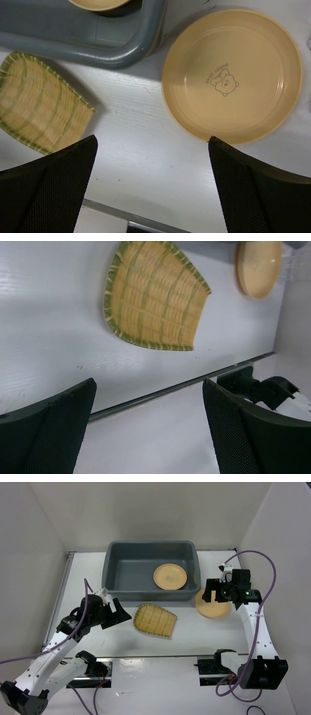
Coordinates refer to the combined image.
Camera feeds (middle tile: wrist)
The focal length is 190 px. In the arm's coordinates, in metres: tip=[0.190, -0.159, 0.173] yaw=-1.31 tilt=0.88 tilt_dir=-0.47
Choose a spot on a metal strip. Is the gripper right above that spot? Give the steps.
Metal strip: at (170, 391)
Going straight down, the gripper lands at: (79, 346)
Error right in the picture ≈ 0.177 m
Error up in the picture ≈ -0.123 m
Picture right, in the arm's axes = (cos(yaw), sin(yaw)) = (cos(-1.31), sin(-1.31)) = (0.258, -0.966)
Picture up, in the arm's axes = (-sin(yaw), cos(yaw)) = (0.966, 0.258)
Move = error right × picture right + error up × picture up = 0.177 × (0.258, -0.966) + (-0.123) × (0.966, 0.258) = (-0.073, -0.203) m
Goal = tip + move = (0.190, -0.159) + (-0.073, -0.203) = (0.117, -0.362) m
Length of the move = √((-0.073)² + (-0.203)²) = 0.216 m
Lined up (within 0.02 m)? 0.216 ≥ 0.02, so no
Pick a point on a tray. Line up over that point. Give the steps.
Tray: at (153, 299)
Going straight down, the gripper lands at: (79, 346)
Error right in the picture ≈ 0.125 m
Error up in the picture ≈ 0.066 m
Picture right, in the arm's axes = (cos(yaw), sin(yaw)) = (cos(-1.31), sin(-1.31)) = (0.258, -0.966)
Picture up, in the arm's axes = (-sin(yaw), cos(yaw)) = (0.966, 0.258)
Move = error right × picture right + error up × picture up = 0.125 × (0.258, -0.966) + 0.066 × (0.966, 0.258) = (0.096, -0.104) m
Goal = tip + move = (0.190, -0.159) + (0.096, -0.104) = (0.286, -0.263) m
Length of the move = √(0.096² + (-0.104)²) = 0.142 m
Lined up before the move (within 0.02 m)? 0.142 ≥ 0.02, so no
